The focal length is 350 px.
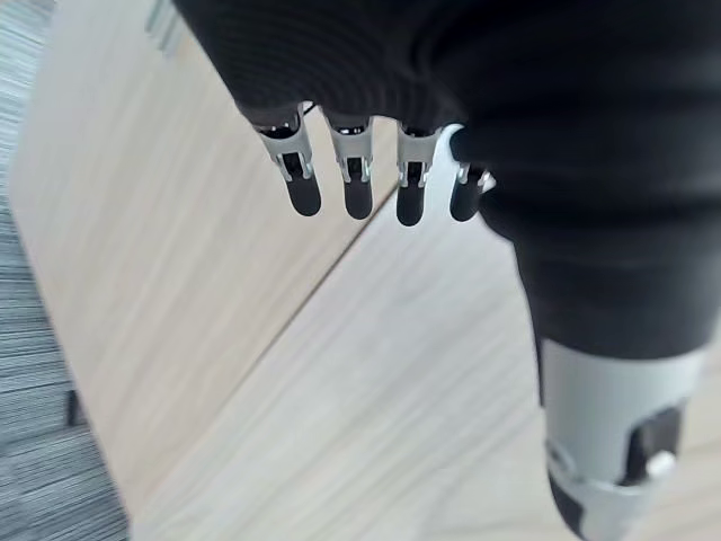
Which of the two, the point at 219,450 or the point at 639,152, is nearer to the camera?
the point at 639,152

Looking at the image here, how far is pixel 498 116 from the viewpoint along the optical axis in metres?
0.054

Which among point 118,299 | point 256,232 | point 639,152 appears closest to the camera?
point 639,152

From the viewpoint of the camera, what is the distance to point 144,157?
1.517 ft

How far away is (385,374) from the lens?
1.058ft

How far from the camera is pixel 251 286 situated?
1.310 feet

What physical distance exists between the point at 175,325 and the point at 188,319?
29mm

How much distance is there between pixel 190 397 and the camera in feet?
1.533

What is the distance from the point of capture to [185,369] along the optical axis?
467 mm

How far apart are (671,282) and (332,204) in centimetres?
30.6

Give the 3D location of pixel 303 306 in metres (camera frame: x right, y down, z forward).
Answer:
(-0.067, 0.016, 0.366)

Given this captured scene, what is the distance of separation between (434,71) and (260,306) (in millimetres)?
366

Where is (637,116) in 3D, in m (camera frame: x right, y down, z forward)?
(0.033, -0.022, 0.044)

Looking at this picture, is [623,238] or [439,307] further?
[439,307]

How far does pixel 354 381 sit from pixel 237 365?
165mm

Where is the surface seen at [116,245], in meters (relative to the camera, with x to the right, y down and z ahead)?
(-0.364, -0.066, 0.513)

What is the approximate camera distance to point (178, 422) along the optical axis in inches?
19.05

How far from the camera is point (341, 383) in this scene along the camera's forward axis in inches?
13.75

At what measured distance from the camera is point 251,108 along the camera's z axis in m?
0.085

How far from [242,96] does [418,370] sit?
10.37 inches

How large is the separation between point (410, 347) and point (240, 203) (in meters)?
0.248

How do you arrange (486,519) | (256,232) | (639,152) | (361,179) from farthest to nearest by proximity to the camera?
(256,232)
(486,519)
(361,179)
(639,152)

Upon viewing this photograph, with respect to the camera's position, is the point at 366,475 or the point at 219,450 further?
the point at 219,450
